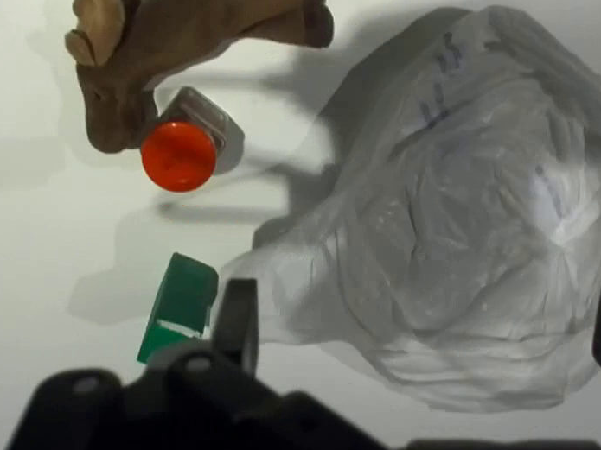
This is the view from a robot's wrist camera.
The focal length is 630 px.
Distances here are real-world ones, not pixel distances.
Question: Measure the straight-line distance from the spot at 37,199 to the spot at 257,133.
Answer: 17.7 centimetres

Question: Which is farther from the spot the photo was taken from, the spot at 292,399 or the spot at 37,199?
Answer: The spot at 37,199

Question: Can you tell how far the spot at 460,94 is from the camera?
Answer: 42.6 centimetres

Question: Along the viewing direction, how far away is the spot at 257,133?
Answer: 48.6 centimetres

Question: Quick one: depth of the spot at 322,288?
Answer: 43.3 centimetres

